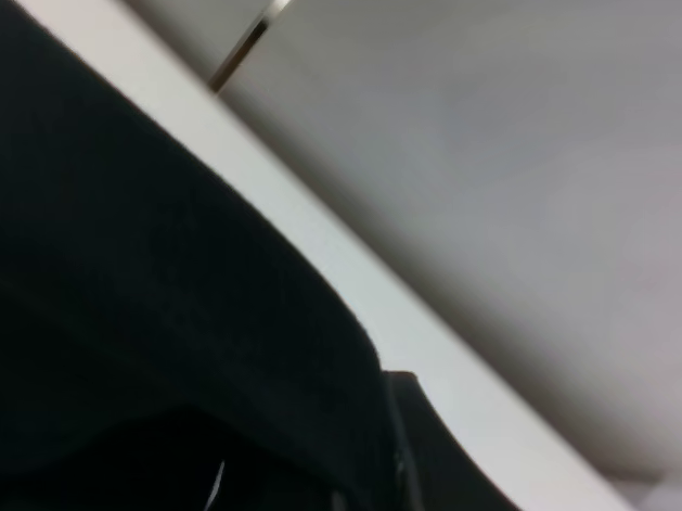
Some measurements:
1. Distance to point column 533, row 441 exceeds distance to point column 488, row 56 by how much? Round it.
About 12 cm.
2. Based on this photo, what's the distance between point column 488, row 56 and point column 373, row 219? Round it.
About 13 cm.
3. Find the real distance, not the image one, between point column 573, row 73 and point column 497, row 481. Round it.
About 24 cm.
